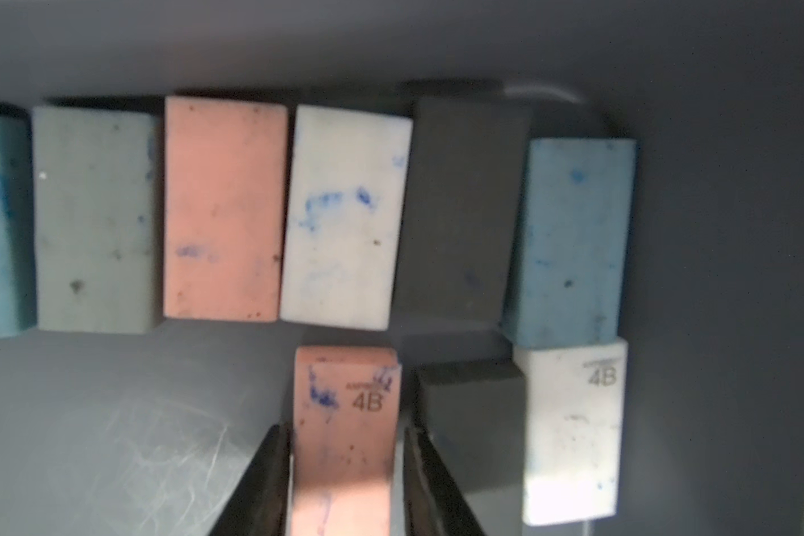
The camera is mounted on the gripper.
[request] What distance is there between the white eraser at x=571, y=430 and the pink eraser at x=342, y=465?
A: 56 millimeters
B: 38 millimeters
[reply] A
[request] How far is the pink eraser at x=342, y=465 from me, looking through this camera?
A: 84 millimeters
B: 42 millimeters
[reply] A
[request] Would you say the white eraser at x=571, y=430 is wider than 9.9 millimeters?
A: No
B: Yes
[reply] B
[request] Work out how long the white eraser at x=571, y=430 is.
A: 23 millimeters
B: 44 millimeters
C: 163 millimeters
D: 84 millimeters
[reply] B
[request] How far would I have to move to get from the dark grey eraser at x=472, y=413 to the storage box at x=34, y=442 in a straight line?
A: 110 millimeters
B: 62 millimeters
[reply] A
